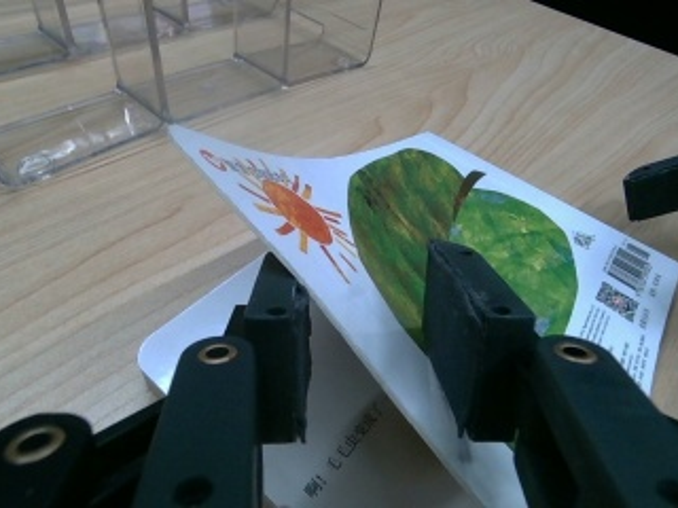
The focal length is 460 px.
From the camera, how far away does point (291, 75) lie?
29.2cm

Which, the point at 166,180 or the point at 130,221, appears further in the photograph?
the point at 166,180

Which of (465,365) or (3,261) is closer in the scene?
(465,365)

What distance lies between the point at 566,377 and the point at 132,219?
0.18 metres

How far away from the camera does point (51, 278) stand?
16.6cm

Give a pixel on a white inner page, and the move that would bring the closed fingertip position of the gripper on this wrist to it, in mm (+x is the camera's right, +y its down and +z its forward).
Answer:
(340, 434), offset (-5, 49, 29)

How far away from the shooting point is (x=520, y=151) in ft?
0.90

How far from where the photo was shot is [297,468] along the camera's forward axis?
0.13 metres

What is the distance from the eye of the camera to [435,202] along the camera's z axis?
0.18 m

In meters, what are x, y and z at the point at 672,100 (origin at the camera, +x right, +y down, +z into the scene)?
(0.256, -0.118, 0.360)

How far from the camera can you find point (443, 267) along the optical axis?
0.09 meters

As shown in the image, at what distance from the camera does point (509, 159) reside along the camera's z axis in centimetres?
26.6

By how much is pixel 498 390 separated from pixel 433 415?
0.02m

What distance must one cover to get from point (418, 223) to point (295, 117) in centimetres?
12.9

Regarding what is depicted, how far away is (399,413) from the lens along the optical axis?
150 millimetres

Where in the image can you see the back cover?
(465, 240)

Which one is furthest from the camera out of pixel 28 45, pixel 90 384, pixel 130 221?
pixel 28 45

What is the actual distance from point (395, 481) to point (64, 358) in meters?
0.11

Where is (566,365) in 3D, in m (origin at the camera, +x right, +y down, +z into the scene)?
(0.032, 0.016, 0.065)
